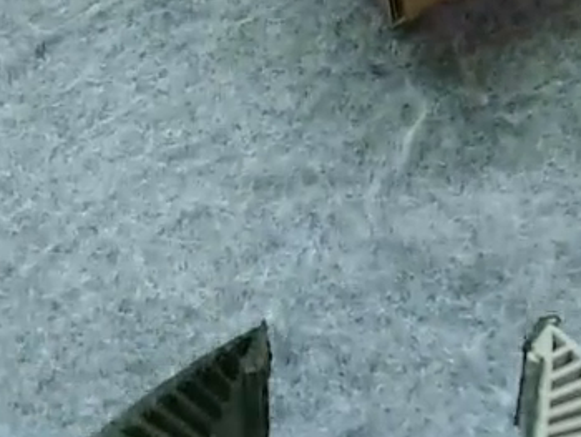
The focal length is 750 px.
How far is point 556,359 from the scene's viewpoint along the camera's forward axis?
11.3 cm

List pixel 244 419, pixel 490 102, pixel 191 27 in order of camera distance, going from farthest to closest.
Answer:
pixel 191 27
pixel 490 102
pixel 244 419

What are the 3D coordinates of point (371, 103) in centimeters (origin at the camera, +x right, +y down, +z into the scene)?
(1.8, -2.5, 16.5)

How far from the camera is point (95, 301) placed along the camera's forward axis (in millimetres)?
166

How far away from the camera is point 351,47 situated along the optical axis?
6.68 inches

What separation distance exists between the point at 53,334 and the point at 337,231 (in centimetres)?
6.6

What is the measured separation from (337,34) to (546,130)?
51mm

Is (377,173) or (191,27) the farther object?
(191,27)

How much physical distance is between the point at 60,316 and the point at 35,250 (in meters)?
0.02

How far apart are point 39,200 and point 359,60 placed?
81 millimetres

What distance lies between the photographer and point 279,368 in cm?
15.3

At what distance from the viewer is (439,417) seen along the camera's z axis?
0.471 ft

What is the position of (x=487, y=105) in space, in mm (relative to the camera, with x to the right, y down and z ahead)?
(42, -24, 159)

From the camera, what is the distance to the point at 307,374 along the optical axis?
0.497ft

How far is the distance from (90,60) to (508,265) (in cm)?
10.9

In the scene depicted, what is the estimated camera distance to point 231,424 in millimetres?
110

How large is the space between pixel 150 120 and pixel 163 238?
0.095 ft

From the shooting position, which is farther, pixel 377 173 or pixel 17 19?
pixel 17 19

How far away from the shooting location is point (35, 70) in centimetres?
18.6

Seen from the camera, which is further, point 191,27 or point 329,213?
point 191,27

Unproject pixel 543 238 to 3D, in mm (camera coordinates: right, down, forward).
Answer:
(51, 4, 149)

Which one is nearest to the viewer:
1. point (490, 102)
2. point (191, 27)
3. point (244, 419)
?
point (244, 419)

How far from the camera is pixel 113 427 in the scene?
101 millimetres
